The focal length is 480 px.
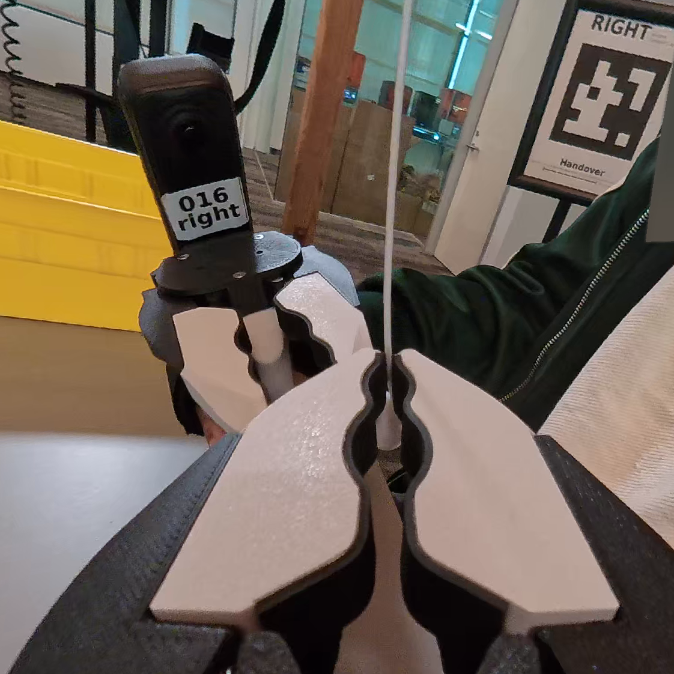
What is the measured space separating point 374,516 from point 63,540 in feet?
0.53

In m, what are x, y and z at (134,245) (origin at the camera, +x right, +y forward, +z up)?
(-0.145, 0.389, 0.064)

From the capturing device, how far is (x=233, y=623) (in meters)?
0.06

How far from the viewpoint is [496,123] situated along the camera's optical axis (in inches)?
141.42

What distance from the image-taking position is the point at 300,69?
4447 mm

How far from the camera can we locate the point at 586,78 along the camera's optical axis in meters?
0.84

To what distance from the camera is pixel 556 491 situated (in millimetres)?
75

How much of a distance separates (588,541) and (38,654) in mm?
75

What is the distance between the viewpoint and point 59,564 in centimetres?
22.5

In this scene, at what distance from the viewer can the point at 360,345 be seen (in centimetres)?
19.3

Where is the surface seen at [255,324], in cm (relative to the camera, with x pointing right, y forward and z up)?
(-3.8, 25.0, 0.5)

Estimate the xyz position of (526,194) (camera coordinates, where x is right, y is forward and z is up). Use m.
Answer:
(1.187, 2.965, 0.864)

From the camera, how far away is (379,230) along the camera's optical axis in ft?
15.14

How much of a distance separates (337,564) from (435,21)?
5.84m

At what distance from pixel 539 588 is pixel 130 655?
53mm

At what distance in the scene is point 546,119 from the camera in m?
0.89
